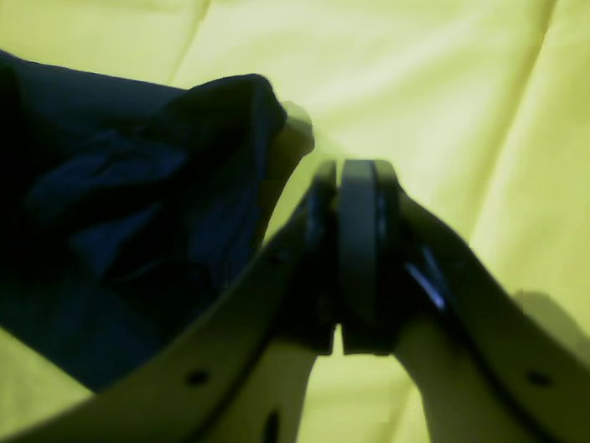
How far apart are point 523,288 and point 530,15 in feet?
0.553

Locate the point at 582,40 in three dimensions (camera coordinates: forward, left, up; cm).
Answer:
(25.0, -17.1, 10.8)

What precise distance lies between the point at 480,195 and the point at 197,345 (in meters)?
0.226

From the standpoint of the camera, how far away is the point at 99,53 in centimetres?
39.8

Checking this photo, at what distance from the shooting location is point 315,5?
1.075ft

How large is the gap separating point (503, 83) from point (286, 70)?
5.80 inches

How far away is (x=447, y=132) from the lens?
0.271 m

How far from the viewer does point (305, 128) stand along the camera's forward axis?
309 mm

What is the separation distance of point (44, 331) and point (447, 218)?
30.0 centimetres

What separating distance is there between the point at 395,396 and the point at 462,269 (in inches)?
7.85

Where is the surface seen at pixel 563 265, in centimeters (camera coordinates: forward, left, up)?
(23.1, -14.5, -2.4)

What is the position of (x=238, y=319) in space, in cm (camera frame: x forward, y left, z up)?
(7.3, 0.8, -1.5)

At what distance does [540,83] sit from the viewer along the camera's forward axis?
25.4cm

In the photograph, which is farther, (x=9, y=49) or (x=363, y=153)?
(x=9, y=49)

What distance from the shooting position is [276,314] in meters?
0.074

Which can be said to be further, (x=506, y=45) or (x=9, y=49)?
(x=9, y=49)

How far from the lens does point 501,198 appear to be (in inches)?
9.86

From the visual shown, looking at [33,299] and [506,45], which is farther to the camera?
[33,299]

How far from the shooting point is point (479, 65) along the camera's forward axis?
27.1 centimetres

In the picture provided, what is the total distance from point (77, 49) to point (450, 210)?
33.7cm

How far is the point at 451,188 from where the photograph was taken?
26.3 centimetres
